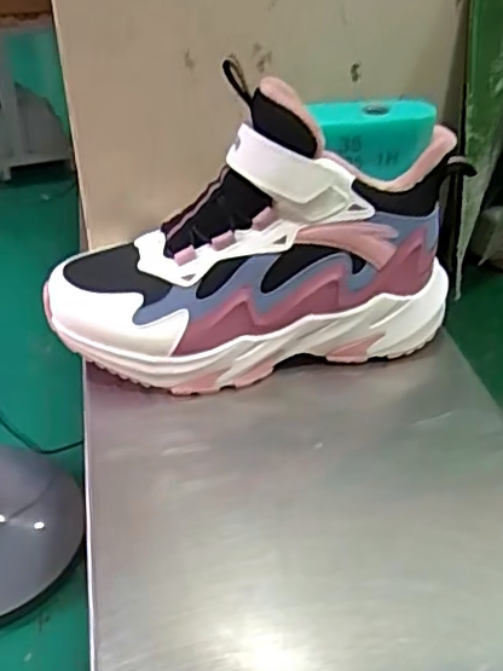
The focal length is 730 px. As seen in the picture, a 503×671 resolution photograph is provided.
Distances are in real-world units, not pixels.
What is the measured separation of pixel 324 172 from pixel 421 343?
5.02 inches

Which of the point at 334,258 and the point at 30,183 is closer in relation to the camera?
the point at 334,258

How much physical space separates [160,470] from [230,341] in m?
0.088

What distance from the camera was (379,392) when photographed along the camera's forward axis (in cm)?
46.4

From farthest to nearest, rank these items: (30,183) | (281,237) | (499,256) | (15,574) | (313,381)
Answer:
(30,183)
(15,574)
(499,256)
(313,381)
(281,237)

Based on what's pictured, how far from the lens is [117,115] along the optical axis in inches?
17.80

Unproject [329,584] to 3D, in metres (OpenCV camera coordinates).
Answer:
(0.038, 0.119, 0.340)

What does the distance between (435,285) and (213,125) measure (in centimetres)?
16.4

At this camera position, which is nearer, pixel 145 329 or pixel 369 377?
pixel 145 329

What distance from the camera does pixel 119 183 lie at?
0.473 m

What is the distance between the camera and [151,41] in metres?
0.423

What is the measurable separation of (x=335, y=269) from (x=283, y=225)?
0.039 m

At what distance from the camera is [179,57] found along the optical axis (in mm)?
425

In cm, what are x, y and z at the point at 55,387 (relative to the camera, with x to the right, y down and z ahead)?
(-58.3, 15.4, 212.8)

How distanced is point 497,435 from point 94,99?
0.302 m

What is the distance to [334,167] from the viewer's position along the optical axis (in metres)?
0.401

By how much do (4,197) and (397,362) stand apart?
2203 millimetres

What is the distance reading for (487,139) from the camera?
0.464 m

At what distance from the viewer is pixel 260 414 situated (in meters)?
0.453

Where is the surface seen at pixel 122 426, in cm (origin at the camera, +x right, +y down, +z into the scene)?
(-8.0, 5.6, 44.3)

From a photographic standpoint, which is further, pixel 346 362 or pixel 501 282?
pixel 501 282

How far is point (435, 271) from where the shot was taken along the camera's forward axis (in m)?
0.463

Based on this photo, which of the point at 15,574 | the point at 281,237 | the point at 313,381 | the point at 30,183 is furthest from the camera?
the point at 30,183
